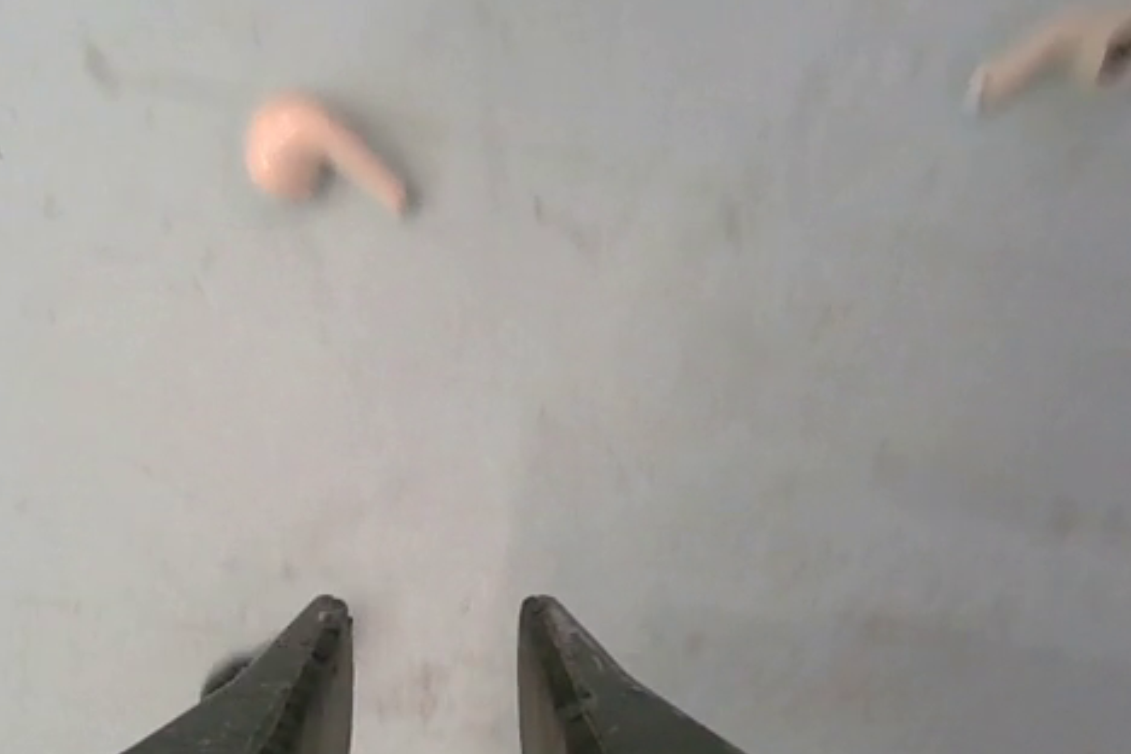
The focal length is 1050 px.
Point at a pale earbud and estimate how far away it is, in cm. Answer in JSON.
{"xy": [320, 151], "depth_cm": 19.9}
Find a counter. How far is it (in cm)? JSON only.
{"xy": [851, 397], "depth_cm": 20.5}
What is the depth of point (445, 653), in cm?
21.0
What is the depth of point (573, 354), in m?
0.204
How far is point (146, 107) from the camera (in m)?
0.199
